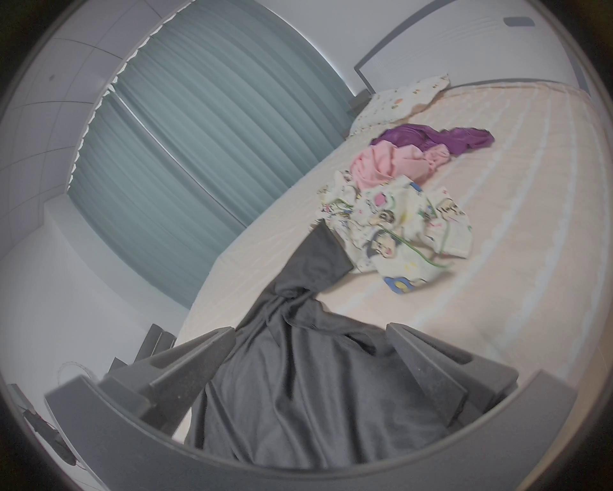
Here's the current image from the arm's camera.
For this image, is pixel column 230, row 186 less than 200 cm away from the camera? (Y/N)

Y.

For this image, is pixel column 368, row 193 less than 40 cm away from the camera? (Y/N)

Y.

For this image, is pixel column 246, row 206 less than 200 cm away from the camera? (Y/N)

Y.

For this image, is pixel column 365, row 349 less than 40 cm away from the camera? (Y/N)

Y.

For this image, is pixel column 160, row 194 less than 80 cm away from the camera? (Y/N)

N.

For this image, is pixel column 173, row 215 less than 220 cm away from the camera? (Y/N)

Y.

